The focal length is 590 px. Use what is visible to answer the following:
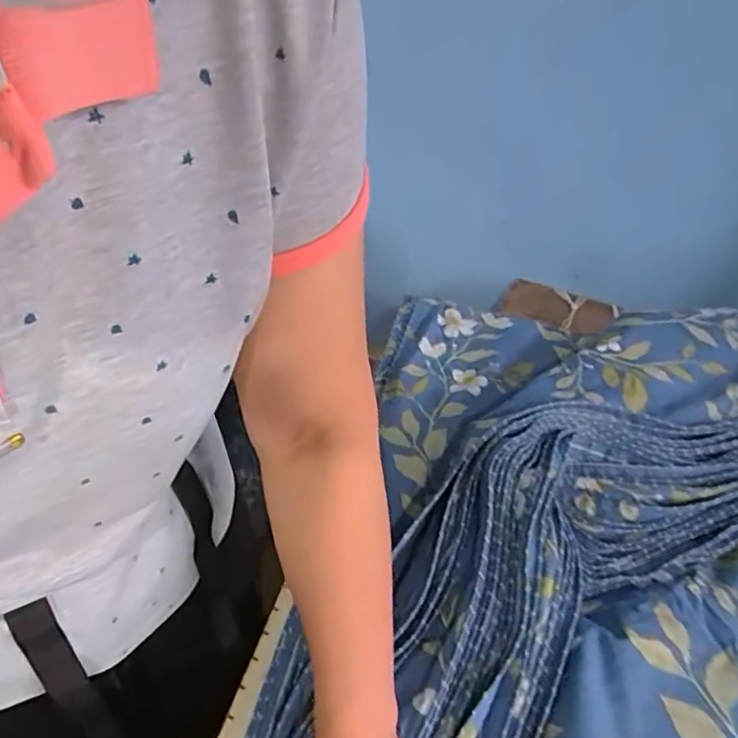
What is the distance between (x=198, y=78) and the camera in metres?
0.215

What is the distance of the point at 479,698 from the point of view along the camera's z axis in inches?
16.65

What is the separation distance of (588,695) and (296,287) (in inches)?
14.99

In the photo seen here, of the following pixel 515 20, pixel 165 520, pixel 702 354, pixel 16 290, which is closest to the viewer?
pixel 16 290

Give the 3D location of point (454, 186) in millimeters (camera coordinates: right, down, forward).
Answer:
(210, -449, 1552)

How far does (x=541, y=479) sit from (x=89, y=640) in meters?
0.377

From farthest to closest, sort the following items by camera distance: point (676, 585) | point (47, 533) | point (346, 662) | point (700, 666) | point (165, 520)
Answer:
point (676, 585)
point (700, 666)
point (165, 520)
point (346, 662)
point (47, 533)

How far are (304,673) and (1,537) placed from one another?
0.303 meters

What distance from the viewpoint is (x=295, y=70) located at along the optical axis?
0.228m

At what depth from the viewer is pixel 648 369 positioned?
73.2 cm

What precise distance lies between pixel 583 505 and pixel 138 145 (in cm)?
51.2

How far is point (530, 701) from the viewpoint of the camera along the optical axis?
42.7 cm

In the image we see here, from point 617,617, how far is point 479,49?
1231mm

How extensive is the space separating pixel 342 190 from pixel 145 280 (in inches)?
4.03

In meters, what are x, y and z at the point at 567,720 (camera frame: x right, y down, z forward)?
(0.145, 0.259, 0.419)

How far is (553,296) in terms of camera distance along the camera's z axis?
151.4cm

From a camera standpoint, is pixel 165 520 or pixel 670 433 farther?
pixel 670 433

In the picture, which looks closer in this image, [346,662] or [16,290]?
[16,290]

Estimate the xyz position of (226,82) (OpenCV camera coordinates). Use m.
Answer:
(-0.051, -0.100, 0.218)

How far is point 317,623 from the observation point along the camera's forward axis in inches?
14.25

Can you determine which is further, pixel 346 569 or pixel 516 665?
pixel 516 665

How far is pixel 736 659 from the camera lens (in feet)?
1.575

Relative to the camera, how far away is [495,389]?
30.15 inches
